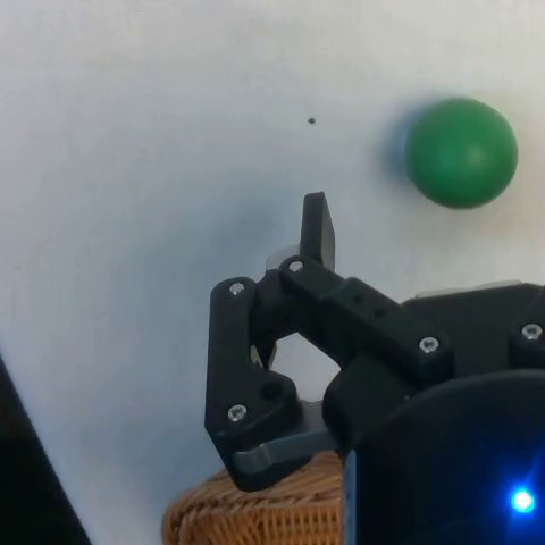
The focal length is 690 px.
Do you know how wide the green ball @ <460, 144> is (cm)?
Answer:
4.3 centimeters
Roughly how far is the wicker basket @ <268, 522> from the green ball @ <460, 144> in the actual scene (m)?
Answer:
Somewhere around 0.266 meters.
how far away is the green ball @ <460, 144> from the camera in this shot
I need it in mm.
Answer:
Maybe 257 millimeters.
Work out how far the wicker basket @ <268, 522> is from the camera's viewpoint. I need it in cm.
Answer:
Maybe 41.3 centimeters.
